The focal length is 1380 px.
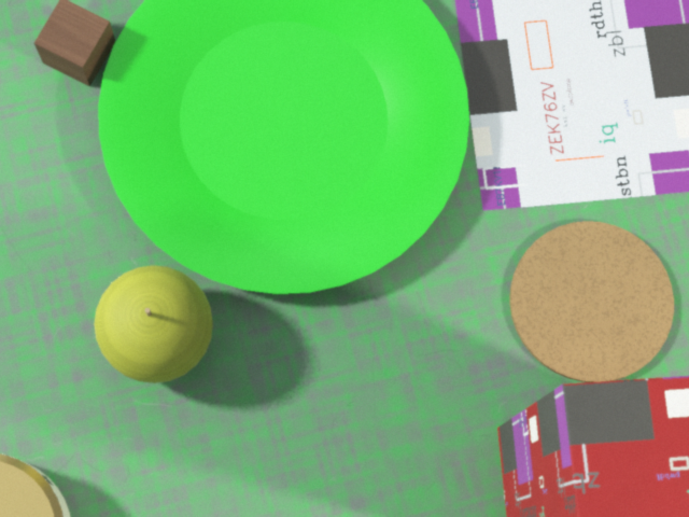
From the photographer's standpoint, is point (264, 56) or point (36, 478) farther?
point (264, 56)

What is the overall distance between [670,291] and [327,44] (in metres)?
0.239

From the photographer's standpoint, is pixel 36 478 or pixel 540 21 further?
pixel 540 21

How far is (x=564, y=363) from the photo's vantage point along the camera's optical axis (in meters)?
0.761

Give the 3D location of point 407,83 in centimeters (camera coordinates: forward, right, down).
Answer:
(78.8, 3.6, -10.0)

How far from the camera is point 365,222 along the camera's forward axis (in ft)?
2.517

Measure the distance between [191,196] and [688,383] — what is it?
0.306 metres

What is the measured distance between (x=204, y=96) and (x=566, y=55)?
0.212 m

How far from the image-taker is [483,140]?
2.599 ft

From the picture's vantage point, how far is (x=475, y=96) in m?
0.798

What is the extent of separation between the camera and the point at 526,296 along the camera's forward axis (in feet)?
2.522

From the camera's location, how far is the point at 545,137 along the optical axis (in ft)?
2.606

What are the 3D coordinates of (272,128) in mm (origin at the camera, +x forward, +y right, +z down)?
(784, -41, -74)

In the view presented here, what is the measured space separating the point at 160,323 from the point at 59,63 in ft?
0.567

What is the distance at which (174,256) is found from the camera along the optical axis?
75.1cm

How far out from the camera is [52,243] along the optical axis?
76.6 centimetres

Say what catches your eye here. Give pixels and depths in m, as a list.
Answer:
- block [75, 42]: 0.761 m
- coaster [591, 302]: 0.770 m
- plate [283, 135]: 0.783 m
